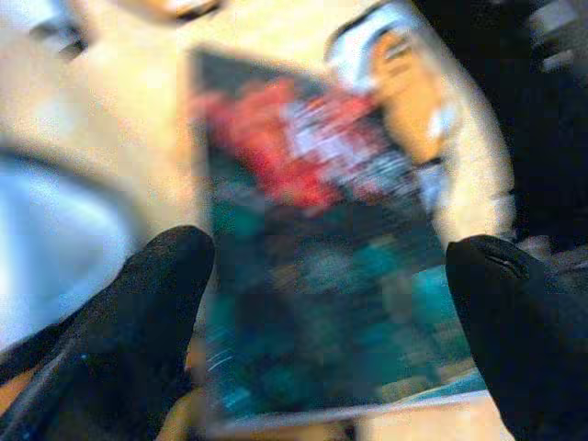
how far away is point (384, 212) from the camera in this shot
9.5 inches
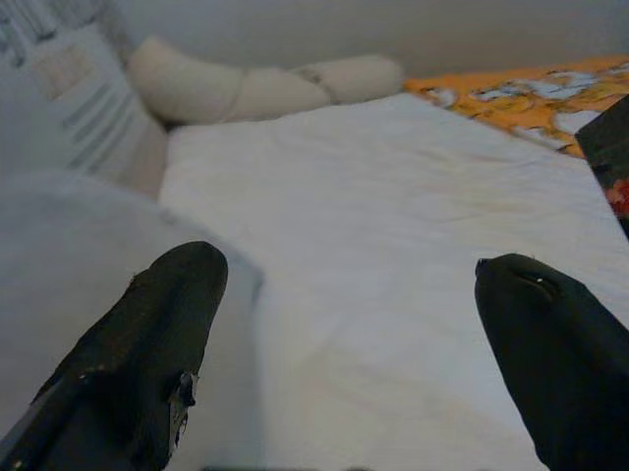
how far away is point (367, 356) from the camera in this shot
14.6 inches
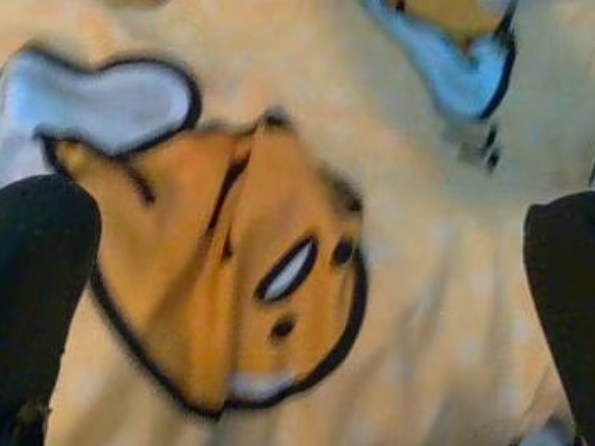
how far away is point (255, 243) from the camera in this shot
10.3 inches
